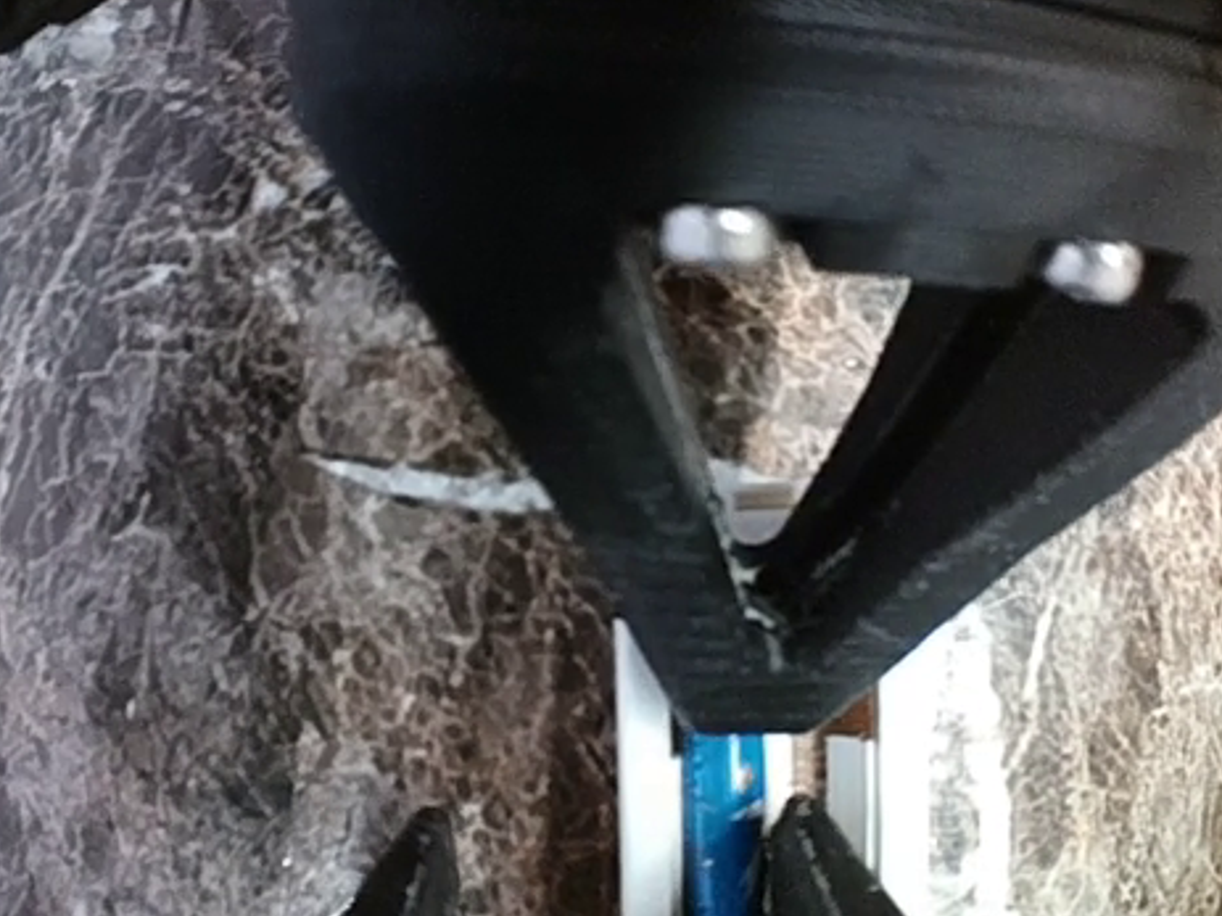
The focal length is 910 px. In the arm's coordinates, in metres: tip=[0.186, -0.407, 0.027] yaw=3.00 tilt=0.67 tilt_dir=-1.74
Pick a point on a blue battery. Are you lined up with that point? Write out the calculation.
Blue battery: at (721, 766)
Going straight down, the gripper lands at: (619, 829)
Offset right in the image ≈ 0.011 m
Offset up in the image ≈ 0.008 m
Image right, in the arm's axes = (cos(yaw), sin(yaw)) = (cos(3.00), sin(3.00)) = (-0.990, 0.141)
Image up, in the arm's axes = (-sin(yaw), cos(yaw)) = (-0.141, -0.990)
Move = offset right × image right + offset up × image up = 0.011 × (-0.990, 0.141) + 0.008 × (-0.141, -0.990) = (-0.012, -0.006) m
Target = tip + move = (0.186, -0.407) + (-0.012, -0.006) = (0.174, -0.413) m
Distance to move = √((-0.012)² + (-0.006)²) = 0.013 m
Lined up (within 0.02 m)? 0.013 < 0.02, so yes
